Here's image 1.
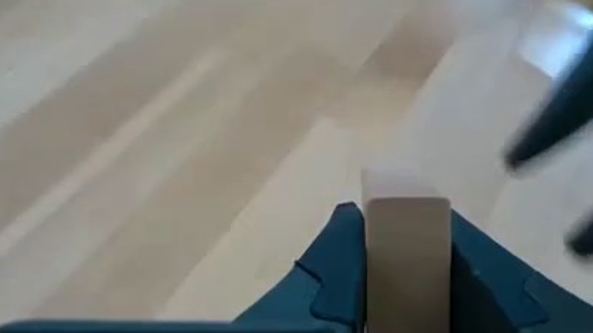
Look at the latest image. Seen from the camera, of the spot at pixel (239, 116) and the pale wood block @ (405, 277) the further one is the spot at pixel (239, 116).
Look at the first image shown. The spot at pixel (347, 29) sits 394 millimeters from the camera.
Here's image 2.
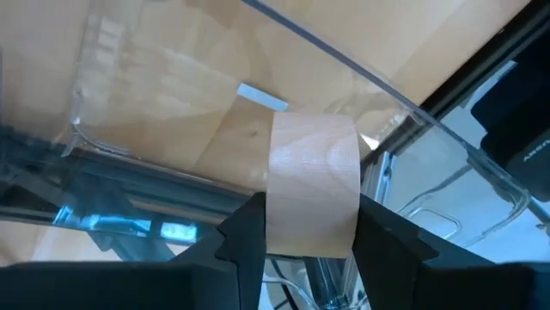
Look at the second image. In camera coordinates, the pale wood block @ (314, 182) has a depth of 89 millimeters.
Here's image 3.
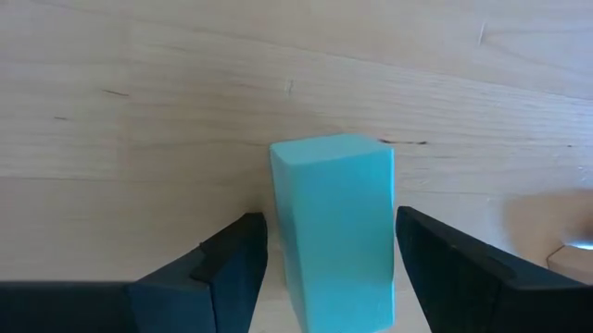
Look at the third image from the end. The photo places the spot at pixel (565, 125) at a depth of 109 millimeters.
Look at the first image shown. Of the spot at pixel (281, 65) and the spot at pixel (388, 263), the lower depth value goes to the spot at pixel (388, 263).
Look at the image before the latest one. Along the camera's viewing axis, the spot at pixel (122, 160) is 218 millimeters out.
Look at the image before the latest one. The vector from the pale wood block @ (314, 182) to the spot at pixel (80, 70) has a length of 163 millimeters.
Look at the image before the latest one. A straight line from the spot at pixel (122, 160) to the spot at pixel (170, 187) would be 43 millimeters long.
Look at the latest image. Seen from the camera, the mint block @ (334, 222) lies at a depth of 84 millimeters.
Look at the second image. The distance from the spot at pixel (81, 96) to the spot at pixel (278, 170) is 160 millimeters.
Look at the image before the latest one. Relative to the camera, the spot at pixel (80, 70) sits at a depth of 166 millimeters.
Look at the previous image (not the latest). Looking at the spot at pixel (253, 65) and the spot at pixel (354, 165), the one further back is the spot at pixel (253, 65).
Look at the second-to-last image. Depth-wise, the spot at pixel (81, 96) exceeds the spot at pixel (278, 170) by 87 millimeters.
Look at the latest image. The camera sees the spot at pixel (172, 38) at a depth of 88 millimeters.
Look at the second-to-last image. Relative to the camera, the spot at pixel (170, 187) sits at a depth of 236 millimeters.
